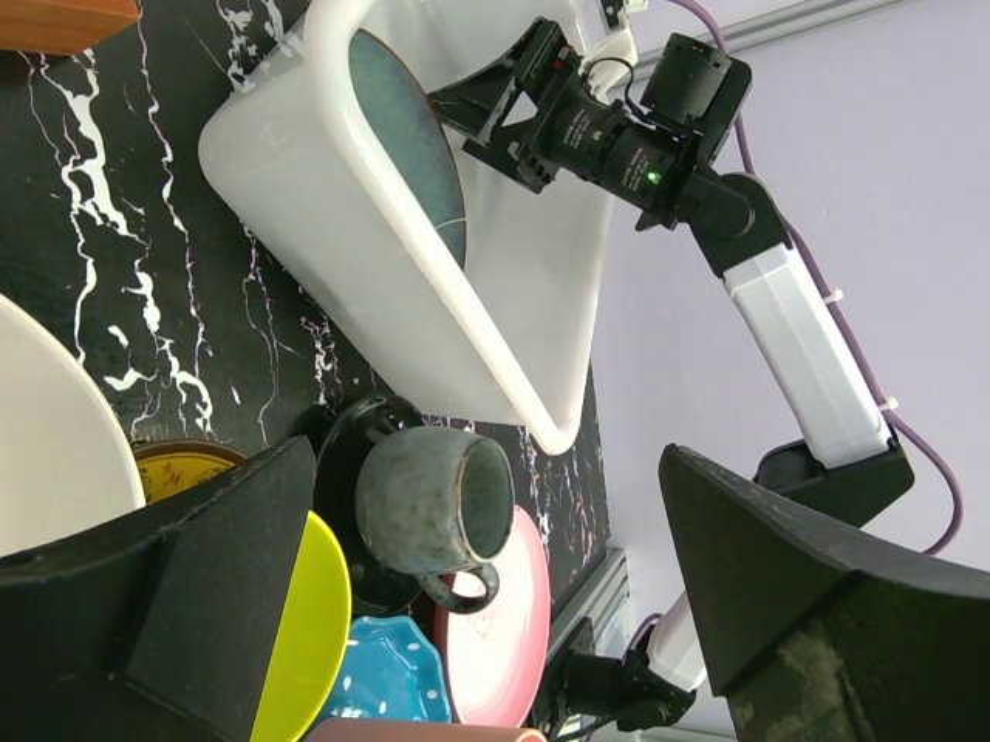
Output the position of the grey ceramic mug relative to the camera: x, y, z in metres, axes x right, y down, z forward. (-0.036, 0.069, 0.351)
